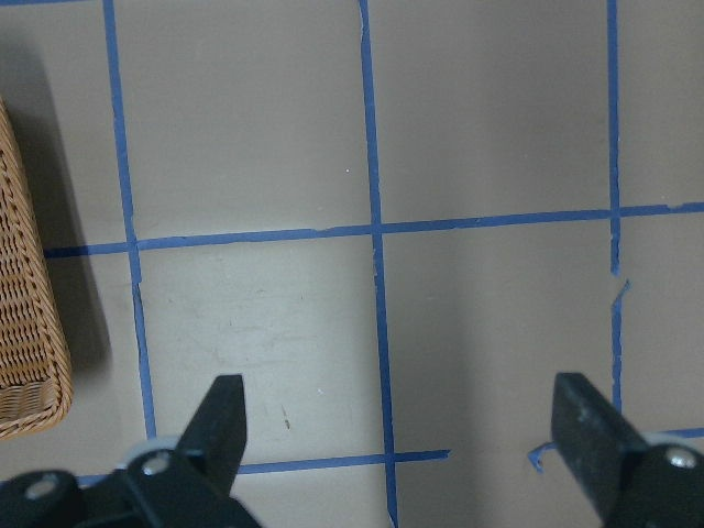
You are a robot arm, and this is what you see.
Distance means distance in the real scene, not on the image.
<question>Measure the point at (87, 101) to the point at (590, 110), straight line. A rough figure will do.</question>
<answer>roughly 48 centimeters</answer>
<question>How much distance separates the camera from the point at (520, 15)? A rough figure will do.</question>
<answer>It's roughly 49 centimeters from the lens.</answer>
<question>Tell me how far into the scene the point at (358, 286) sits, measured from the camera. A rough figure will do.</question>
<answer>51 centimeters from the camera.</answer>
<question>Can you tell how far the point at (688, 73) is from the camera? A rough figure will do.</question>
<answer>The point at (688, 73) sits about 50 centimeters away.</answer>
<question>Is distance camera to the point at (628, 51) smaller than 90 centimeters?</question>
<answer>Yes.</answer>
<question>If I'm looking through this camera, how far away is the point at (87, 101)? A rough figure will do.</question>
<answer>The point at (87, 101) sits about 48 centimeters away.</answer>
